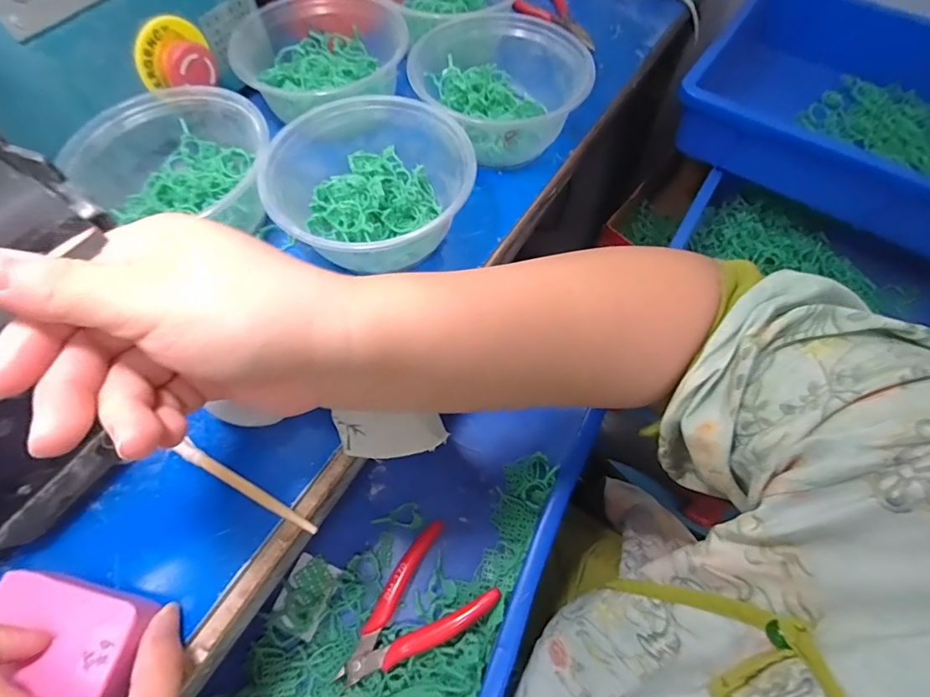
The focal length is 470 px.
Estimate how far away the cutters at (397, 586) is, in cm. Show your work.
Endpoints: (441, 522), (346, 685)
Real size ~ 13.8 cm
Size in pixels = sqrt((441 - 346)**2 + (685 - 522)**2) = 189 px
Distance from the camera = focal length * real size / size in pixels = 470 * 13.8 / 189 = 34.3 cm
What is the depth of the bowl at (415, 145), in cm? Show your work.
Endpoints: (257, 182), (475, 182)
Real size ~ 15.2 cm
Size in pixels = 475 - 257 = 218 px
Distance from the camera = focal length * real size / size in pixels = 470 * 15.2 / 218 = 32.8 cm
